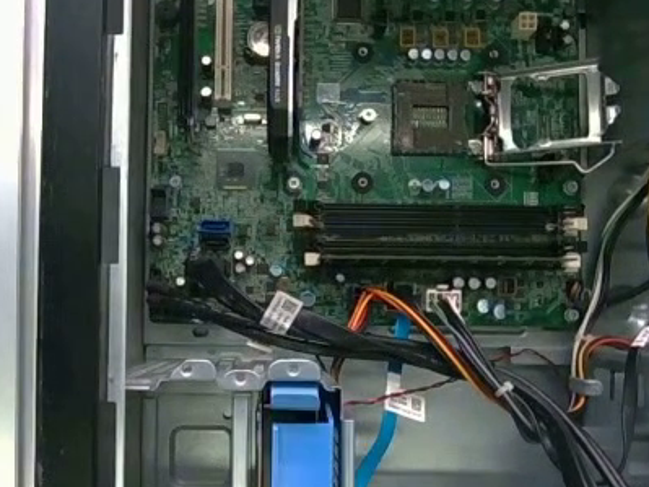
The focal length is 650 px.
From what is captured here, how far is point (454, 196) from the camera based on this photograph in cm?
37.6

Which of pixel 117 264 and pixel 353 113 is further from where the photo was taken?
pixel 353 113

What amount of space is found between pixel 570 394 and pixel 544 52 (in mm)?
194

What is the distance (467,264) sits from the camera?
0.36 meters

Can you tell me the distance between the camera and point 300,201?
0.35 metres

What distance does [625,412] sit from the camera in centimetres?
30.2

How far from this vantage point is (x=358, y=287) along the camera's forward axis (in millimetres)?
342

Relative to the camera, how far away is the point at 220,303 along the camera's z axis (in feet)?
1.02

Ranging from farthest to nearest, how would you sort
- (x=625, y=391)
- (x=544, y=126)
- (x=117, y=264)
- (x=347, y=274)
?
(x=544, y=126)
(x=347, y=274)
(x=625, y=391)
(x=117, y=264)

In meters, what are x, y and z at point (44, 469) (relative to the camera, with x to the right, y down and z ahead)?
(-0.087, 0.071, 0.190)

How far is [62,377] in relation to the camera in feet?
0.64

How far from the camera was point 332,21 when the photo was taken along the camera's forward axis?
15.06 inches

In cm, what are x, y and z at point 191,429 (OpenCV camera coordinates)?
(-7.7, 10.7, 36.1)

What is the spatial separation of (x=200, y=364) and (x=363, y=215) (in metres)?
0.17

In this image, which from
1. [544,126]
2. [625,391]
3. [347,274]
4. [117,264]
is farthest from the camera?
[544,126]

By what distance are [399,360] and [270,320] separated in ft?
0.22

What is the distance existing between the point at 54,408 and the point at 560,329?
288mm

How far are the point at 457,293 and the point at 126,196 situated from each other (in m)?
0.20

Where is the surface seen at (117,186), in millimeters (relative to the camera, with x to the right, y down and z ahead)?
(-68, -19, 208)

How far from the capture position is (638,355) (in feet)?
1.01

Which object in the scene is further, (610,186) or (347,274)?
(610,186)

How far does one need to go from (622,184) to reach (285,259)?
20.2 centimetres

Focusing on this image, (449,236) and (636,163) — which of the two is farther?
(636,163)
